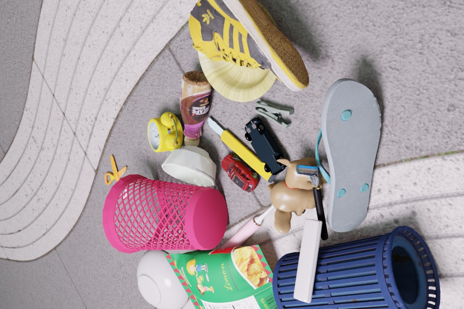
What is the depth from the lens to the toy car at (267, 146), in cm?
77.9
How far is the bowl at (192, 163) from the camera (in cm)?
88.0
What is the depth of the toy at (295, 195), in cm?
73.3
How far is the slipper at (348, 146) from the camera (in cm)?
66.6
